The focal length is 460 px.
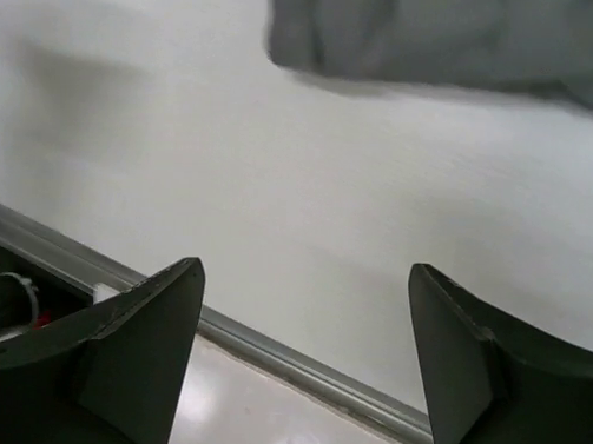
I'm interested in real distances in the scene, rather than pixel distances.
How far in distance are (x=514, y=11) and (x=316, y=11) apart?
4.90 inches

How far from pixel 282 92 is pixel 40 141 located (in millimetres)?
283

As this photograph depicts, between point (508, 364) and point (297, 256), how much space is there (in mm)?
289

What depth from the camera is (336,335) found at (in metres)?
0.36

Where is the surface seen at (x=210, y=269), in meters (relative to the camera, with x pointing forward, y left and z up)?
(0.406, 0.074, -0.041)

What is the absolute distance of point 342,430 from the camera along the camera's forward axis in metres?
0.37

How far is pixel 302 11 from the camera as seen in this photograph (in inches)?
12.27

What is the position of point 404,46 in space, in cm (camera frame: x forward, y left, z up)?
(28.6, -6.8, 11.0)

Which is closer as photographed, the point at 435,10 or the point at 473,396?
the point at 473,396

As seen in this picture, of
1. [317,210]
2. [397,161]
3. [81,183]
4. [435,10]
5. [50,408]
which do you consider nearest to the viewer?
[50,408]

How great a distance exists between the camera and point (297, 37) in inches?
12.49

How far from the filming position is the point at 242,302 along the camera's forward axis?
39.8 centimetres

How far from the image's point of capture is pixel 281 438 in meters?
0.41

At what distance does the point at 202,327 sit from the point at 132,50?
0.814 feet

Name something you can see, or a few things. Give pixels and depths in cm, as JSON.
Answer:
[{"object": "rail", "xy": [301, 364], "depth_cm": 38.4}]

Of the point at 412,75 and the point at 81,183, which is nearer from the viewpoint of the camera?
the point at 412,75

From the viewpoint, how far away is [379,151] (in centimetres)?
31.0

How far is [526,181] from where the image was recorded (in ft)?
0.89
